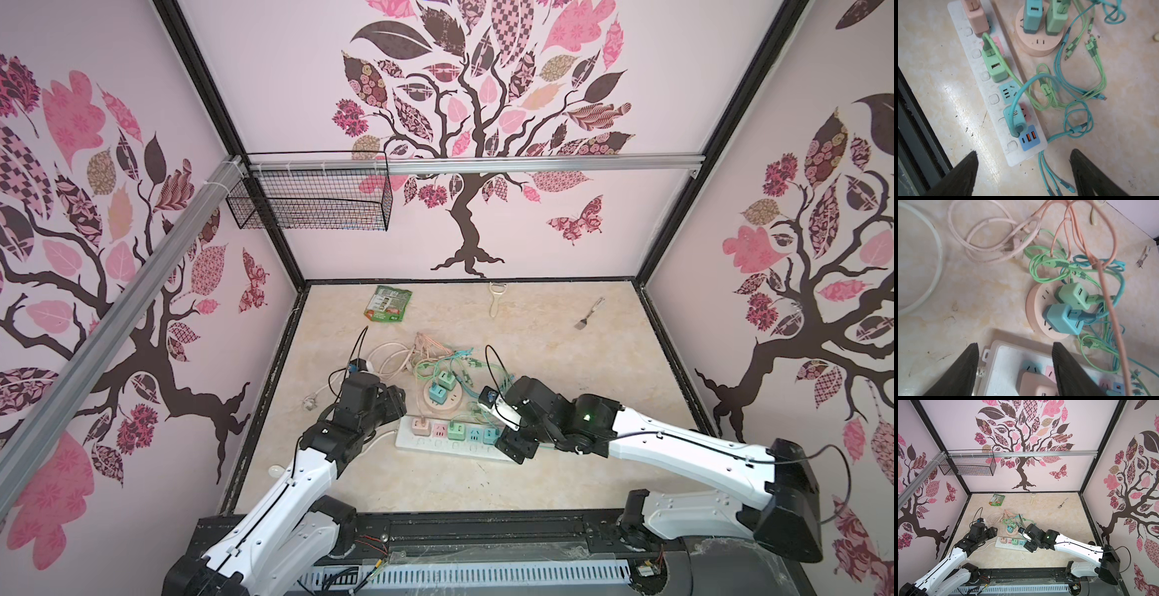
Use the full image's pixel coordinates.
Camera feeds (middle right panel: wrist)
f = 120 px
**Question:** Tell the distance of the fingers tips to the pink plug seen at (1036,384).
a) 148 mm
b) 74 mm
c) 297 mm
d) 593 mm
**Answer:** b

